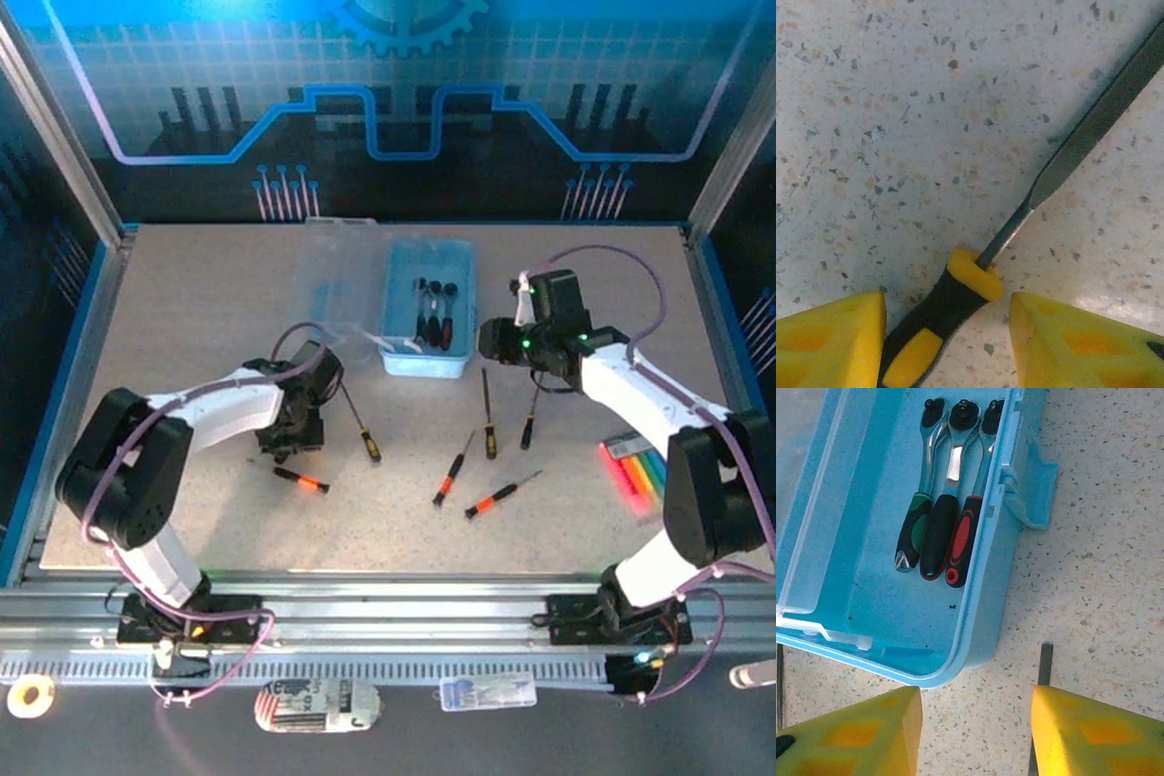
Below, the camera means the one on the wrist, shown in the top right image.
(1) How does the arm need to move the fingertips, in the gripper frame, to reach the screwdriver at column 954, row 295? (Unit: mm) Reply in plain English.
Solution: To get to the screwdriver at column 954, row 295: 2 mm to the right, 10 mm up and 5 mm back.
